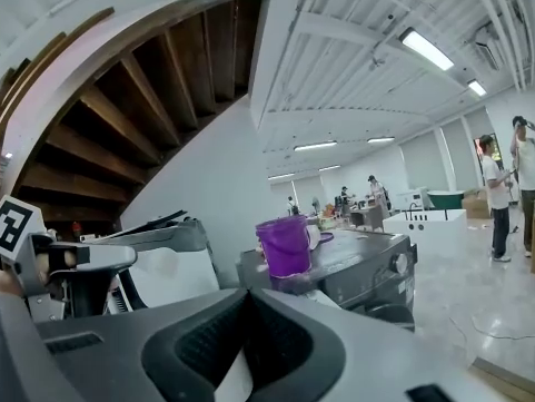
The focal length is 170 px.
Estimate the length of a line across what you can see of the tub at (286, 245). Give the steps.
True span ~ 14.1 cm
Edge pixels: (264, 252), (309, 241)
Span in pixels = sqrt((309 - 264)**2 + (252 - 241)**2) = 46 px
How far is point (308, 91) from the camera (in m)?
2.17
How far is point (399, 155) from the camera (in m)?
4.04
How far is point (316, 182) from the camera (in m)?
4.66
